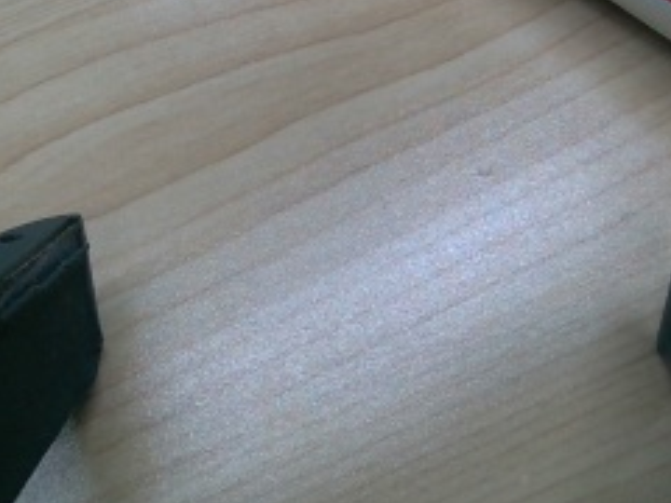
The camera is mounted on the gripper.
How far from the camera would you say the spot at pixel [116, 459] is? Reply in plain English. Answer: The spot at pixel [116, 459] has a depth from the camera of 9.2 cm.
Going by depth from the camera, is the spot at pixel [185, 328] the nearer one relative to the spot at pixel [412, 43]? Answer: Yes
what depth is the spot at pixel [110, 12] at
Reply in plain English. Answer: The depth of the spot at pixel [110, 12] is 12.6 cm.
Tell me the distance from the viewpoint to the spot at pixel [331, 34]. Reply in plain English. Answer: The image puts the spot at pixel [331, 34] at a depth of 12.5 cm.
Find the depth of the spot at pixel [454, 79]. Reply in plain English. Answer: The camera is separated from the spot at pixel [454, 79] by 12.1 cm.
In three-dimensional space, how far apart are the spot at pixel [216, 141] and the spot at pixel [331, 34]? Reply in plain English. Answer: From the spot at pixel [216, 141] to the spot at pixel [331, 34] it is 3.4 cm.
